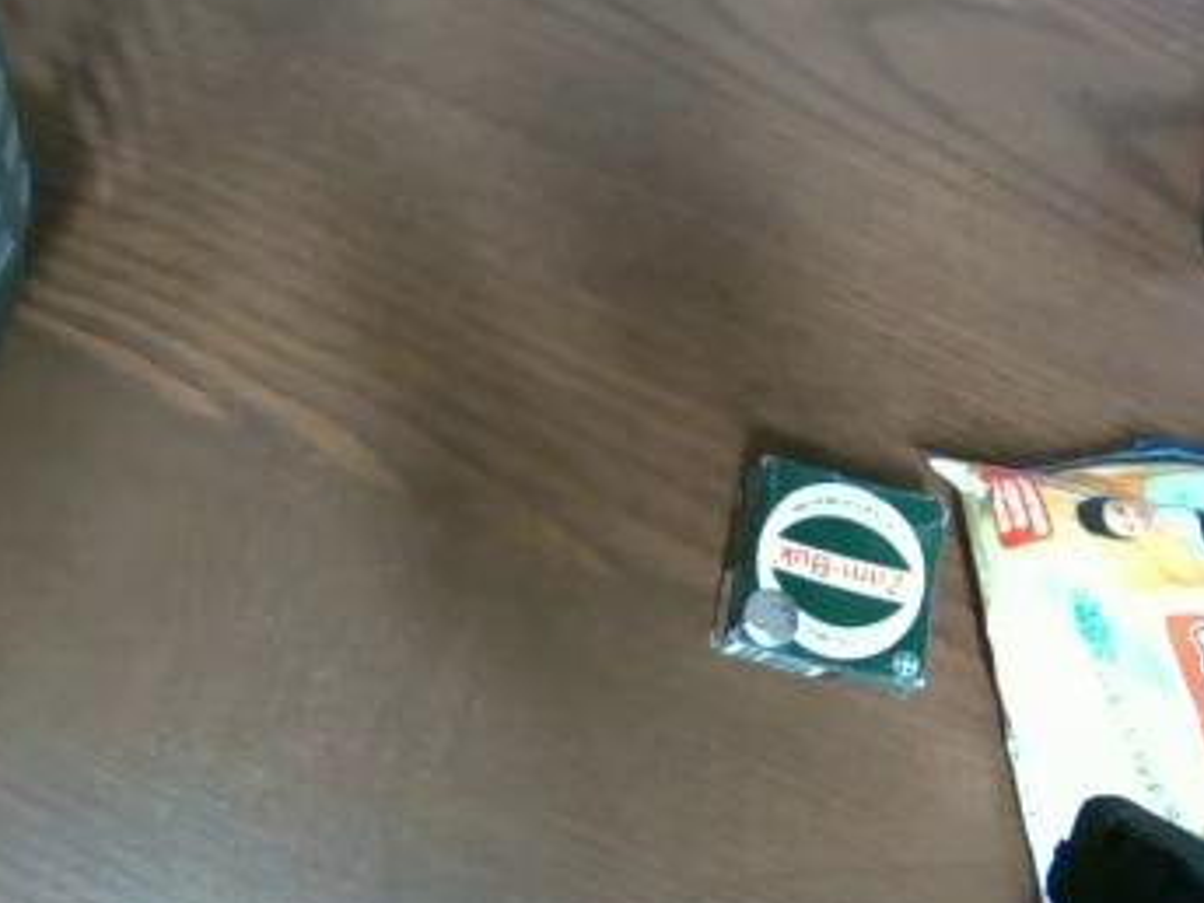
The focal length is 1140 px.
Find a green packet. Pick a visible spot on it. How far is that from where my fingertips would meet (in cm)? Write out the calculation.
Where the fingertips would meet: at (484, 867), depth ≈ 9.5 cm
Green packet: at (831, 537), depth ≈ 35.9 cm
Ahead = object depth − fingertip depth = 35.9 − 9.5 = 26.4 cm
Right of the fingertips ≈ 10.7 cm
Down from the fingertips ≈ -1.1 cm
Straight-line distance = √(ahead² + right² + down²) = √(26.4² + 10.7² + (-1.1)²) = 28.5 cm
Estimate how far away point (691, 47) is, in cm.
44.1
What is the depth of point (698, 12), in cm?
44.6
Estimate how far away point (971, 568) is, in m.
0.391
